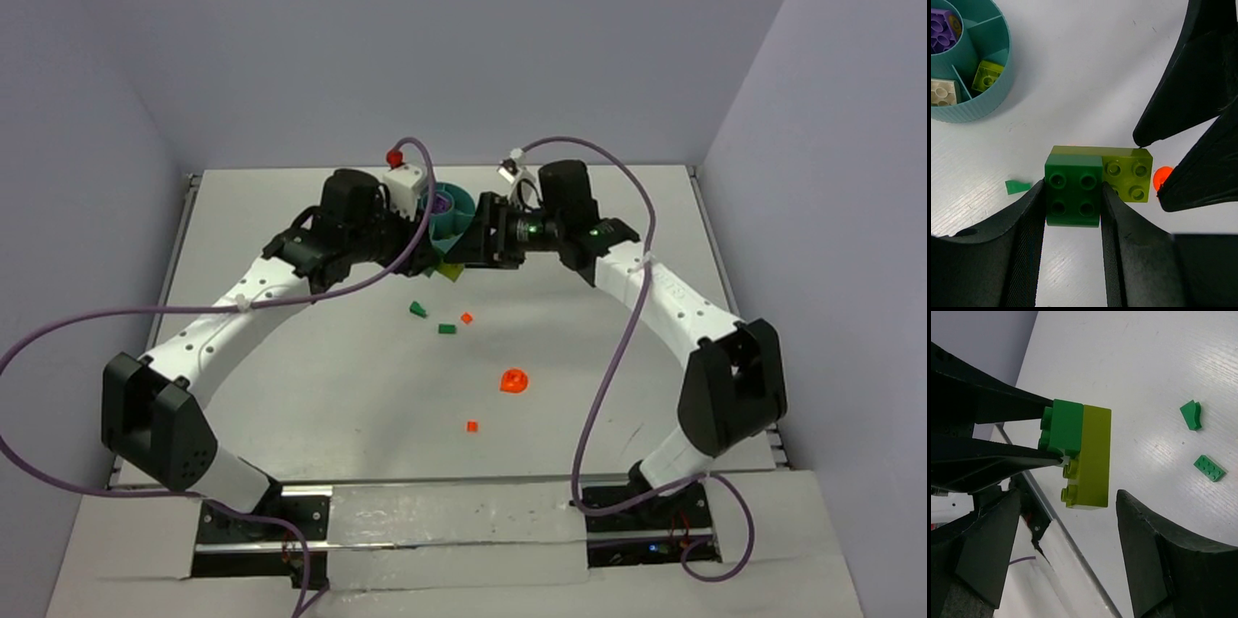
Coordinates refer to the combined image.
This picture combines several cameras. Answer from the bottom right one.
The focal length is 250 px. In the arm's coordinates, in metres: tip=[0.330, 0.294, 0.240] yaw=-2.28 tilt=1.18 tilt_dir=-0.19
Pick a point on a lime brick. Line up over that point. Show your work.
Lime brick: at (1093, 455)
Where the gripper would land: (1071, 493)
Error right in the picture ≈ 0.008 m
Error up in the picture ≈ 0.023 m
Picture right, in the arm's axes = (cos(yaw), sin(yaw)) = (cos(-2.28), sin(-2.28)) = (-0.651, -0.759)
Picture up, in the arm's axes = (-sin(yaw), cos(yaw)) = (0.759, -0.651)
Move = error right * picture right + error up * picture up = 0.008 * (-0.651, -0.759) + 0.023 * (0.759, -0.651) = (0.012, -0.021) m
Target = tip + move = (0.330, 0.294) + (0.012, -0.021) = (0.342, 0.273) m
Length of the move = sqrt(0.012^2 + (-0.021)^2) = 0.024 m
Lined up before moving (within 0.02 m)? 0.024 >= 0.02, so no
